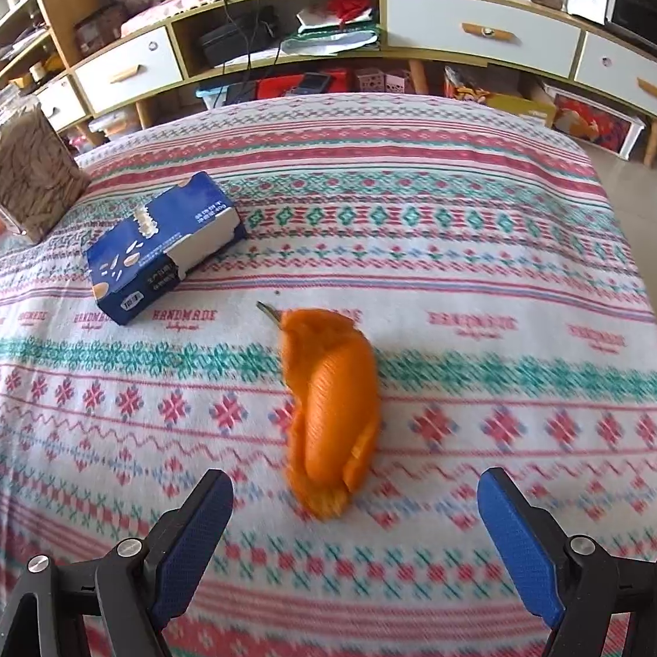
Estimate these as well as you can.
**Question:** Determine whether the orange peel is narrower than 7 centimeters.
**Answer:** Yes

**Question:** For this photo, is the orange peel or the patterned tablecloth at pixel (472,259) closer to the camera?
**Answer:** The orange peel

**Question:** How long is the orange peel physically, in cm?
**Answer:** Approx. 7.4 centimeters

